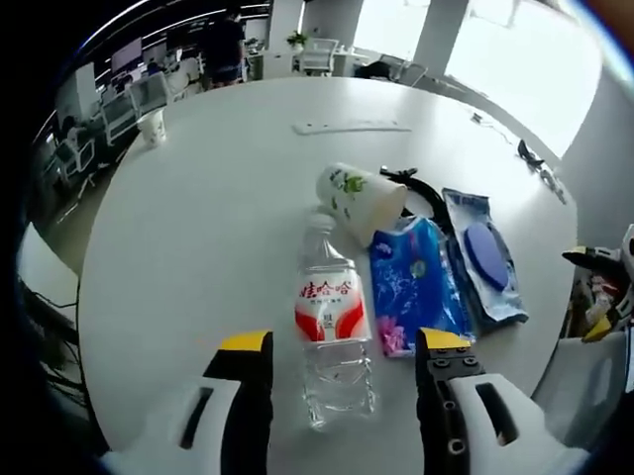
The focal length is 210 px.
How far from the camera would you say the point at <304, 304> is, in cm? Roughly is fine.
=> ~13 centimeters.
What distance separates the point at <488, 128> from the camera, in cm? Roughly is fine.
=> ~80 centimeters.
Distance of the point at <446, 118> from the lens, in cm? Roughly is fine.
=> ~63 centimeters.
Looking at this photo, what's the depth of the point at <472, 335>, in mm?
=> ~165 millimeters.
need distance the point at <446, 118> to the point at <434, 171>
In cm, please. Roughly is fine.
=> ~51 centimeters.
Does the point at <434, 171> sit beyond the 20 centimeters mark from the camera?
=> Yes.
